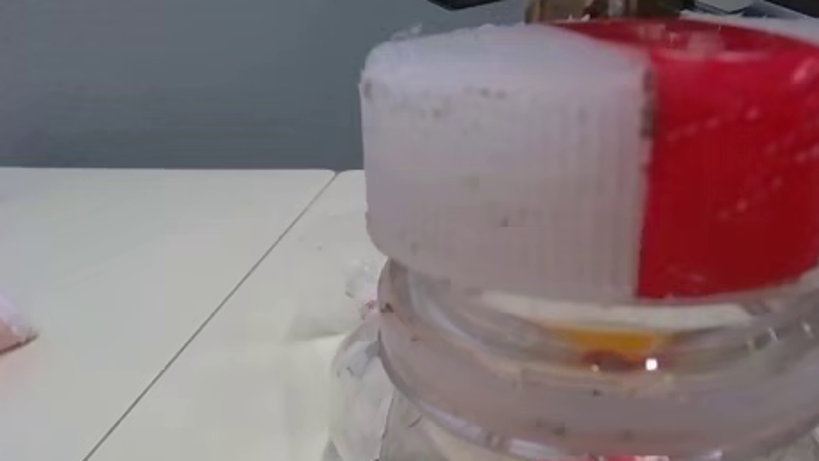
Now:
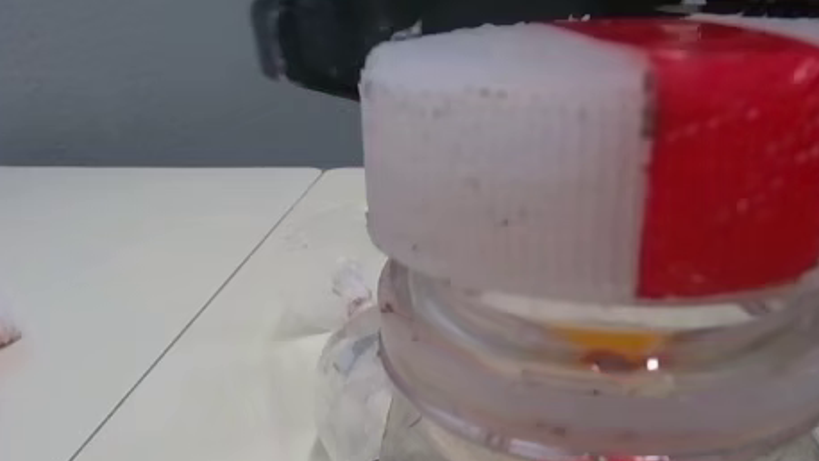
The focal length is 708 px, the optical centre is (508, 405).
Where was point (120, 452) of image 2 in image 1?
[134, 452]
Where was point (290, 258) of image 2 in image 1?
[303, 259]
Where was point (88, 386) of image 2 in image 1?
[102, 386]
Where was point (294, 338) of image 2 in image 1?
[306, 340]
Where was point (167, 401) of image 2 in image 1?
[180, 401]
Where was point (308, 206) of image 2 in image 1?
[321, 208]
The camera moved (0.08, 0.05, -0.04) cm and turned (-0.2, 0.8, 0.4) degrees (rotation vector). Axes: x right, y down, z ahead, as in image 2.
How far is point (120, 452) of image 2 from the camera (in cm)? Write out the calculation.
Same point in image 1: (134, 452)
Lens distortion: small
Corrected for the turn = (134, 452) rotated by (0.2, -0.8, -0.4) degrees = (122, 453)
Shift in x = 122 - 120 = 2 px, too small to triangulate
Depth by eye ~ 30.0 cm
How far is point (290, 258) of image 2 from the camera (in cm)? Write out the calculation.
Same point in image 1: (303, 259)
Lens distortion: small
Corrected for the turn = (303, 259) rotated by (0.2, -0.8, -0.4) degrees = (291, 257)
Shift in x = 291 - 290 = 1 px, too small to triangulate
Depth by eye ~ 45.5 cm
